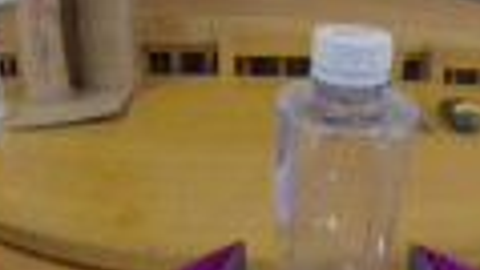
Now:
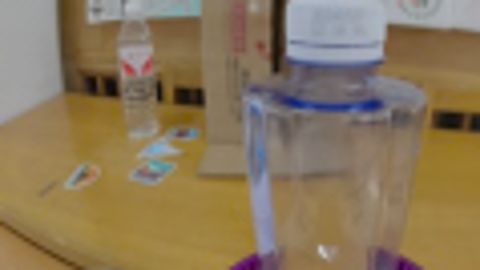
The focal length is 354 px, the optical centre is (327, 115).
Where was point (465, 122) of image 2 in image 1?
[281, 68]
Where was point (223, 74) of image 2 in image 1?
[31, 40]
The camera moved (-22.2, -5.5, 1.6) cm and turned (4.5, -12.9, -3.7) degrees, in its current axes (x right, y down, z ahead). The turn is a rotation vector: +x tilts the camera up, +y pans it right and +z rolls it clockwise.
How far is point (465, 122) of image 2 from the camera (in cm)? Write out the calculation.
Same point in image 1: (281, 68)
Lens distortion: too large to triangulate
Depth by eye ≈ 70.7 cm
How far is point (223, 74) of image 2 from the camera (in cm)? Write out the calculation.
Same point in image 1: (31, 40)
Lens distortion: too large to triangulate
Depth by eye ≈ 50.2 cm
